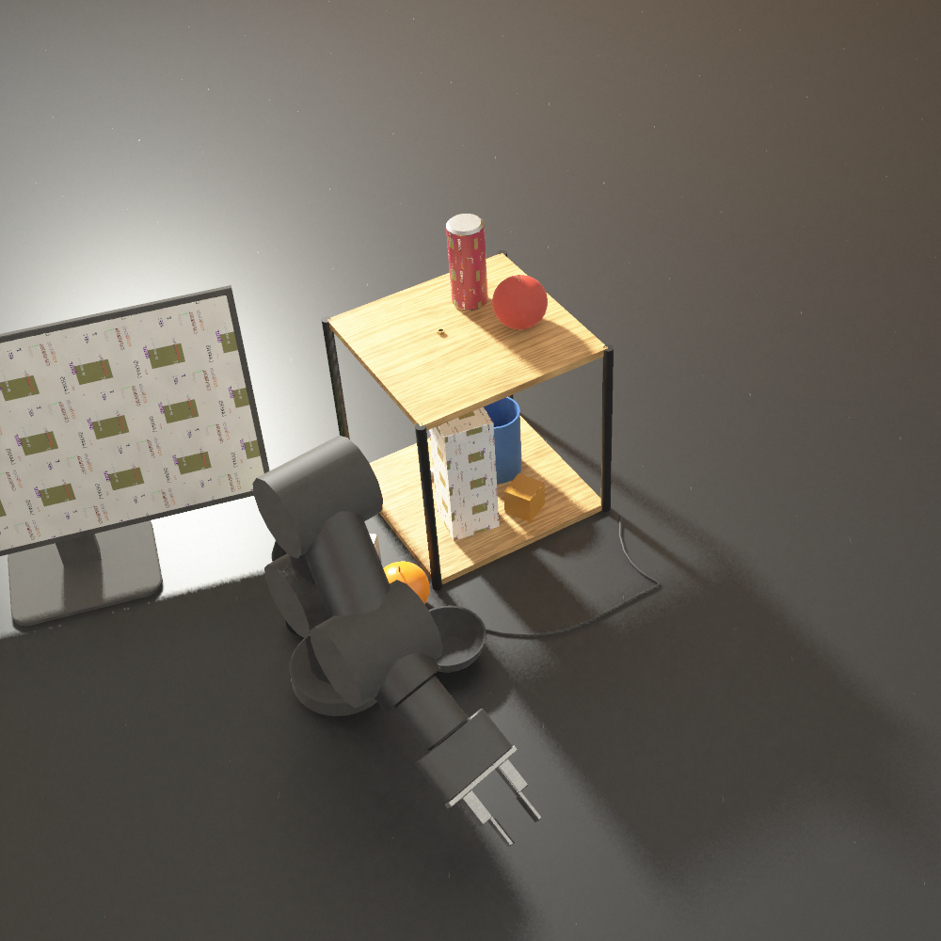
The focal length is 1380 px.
estimated width of the cube near (524,497) - 0.2 feet
straight-line distance the bowl near (458,637) to the box near (466,473) - 0.8 feet
